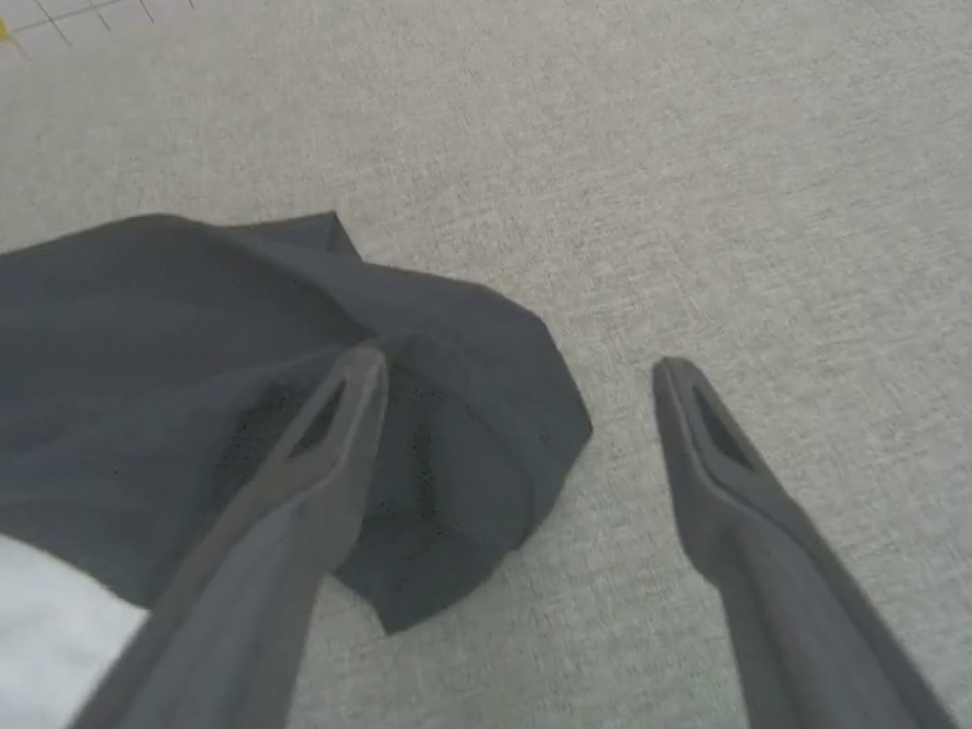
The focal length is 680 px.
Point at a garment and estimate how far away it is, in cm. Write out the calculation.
Location: (51, 397)
Opposite edges: (86, 571), (121, 222)
Size in the image = √((121 - 86)² + (571 - 222)²) = 351 px
Real size ≈ 10.0 cm
Distance from the camera = focal length × real size / size in the image = 680 × 10.0 / 351 = 19.4 cm
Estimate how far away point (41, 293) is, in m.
0.198
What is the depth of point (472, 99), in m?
0.228
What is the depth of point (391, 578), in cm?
14.5
